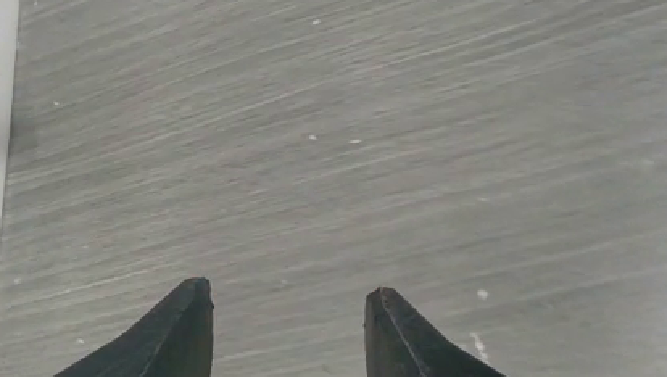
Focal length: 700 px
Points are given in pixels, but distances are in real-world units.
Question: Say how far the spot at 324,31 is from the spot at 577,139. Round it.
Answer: 13 centimetres.

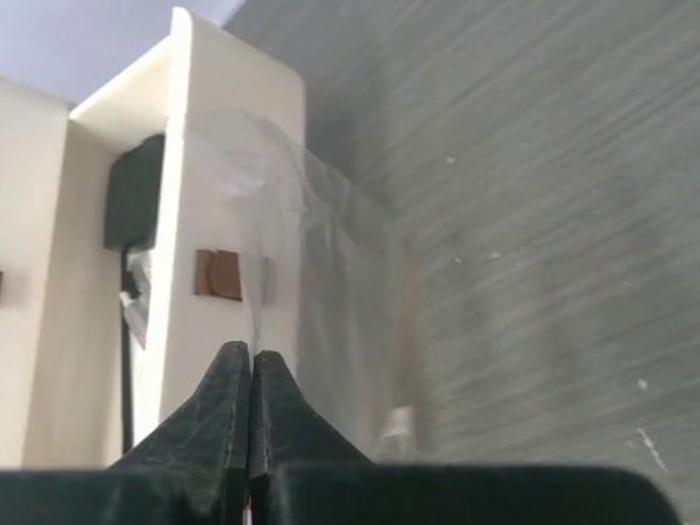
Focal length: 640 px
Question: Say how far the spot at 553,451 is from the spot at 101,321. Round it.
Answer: 27 centimetres.

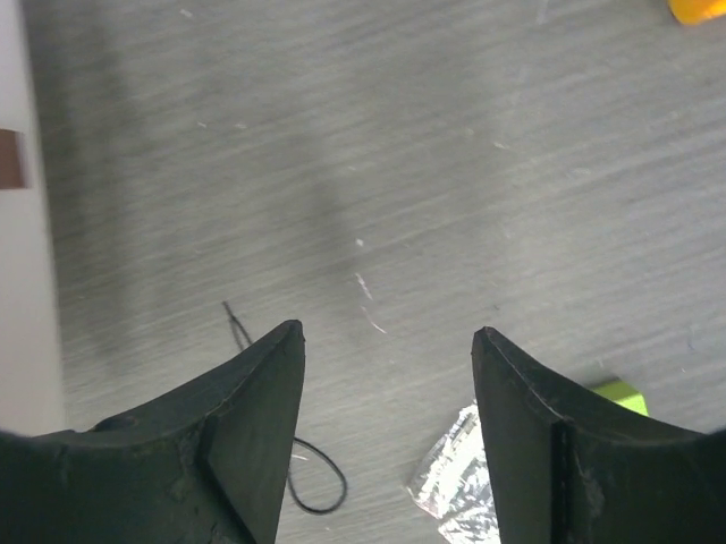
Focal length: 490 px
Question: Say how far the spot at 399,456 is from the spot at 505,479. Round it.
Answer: 21 centimetres.

